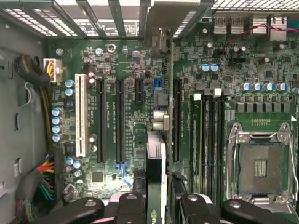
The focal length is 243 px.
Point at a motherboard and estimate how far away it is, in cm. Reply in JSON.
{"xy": [134, 75], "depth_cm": 26.3}
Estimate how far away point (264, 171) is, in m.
0.272
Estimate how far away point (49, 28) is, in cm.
21.6
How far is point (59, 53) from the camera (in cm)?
25.8
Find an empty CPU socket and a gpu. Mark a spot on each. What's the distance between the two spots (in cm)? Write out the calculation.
Empty CPU socket: pixel (260, 165), depth ≈ 27.1 cm
Gpu: pixel (157, 168), depth ≈ 13.3 cm
Offset across the image ≈ 12.7 cm
Depth offset = 27.1 - 13.3 = 13.8 cm
Distance = √(offset across the image² + depth offset²) = √(12.7² + 13.8²) = 18.8 cm
